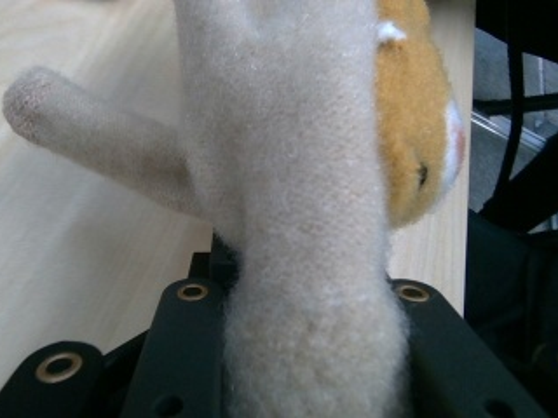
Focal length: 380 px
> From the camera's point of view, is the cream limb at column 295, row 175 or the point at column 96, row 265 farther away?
The point at column 96, row 265.
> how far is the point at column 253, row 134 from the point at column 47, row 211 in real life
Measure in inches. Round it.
About 4 inches.
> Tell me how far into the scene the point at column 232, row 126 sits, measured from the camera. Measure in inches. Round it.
About 3 inches.
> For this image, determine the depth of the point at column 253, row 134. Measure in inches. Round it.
About 3 inches.
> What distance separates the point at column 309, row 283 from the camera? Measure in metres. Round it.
About 0.07 metres.
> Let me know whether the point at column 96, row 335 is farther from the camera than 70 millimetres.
Yes.
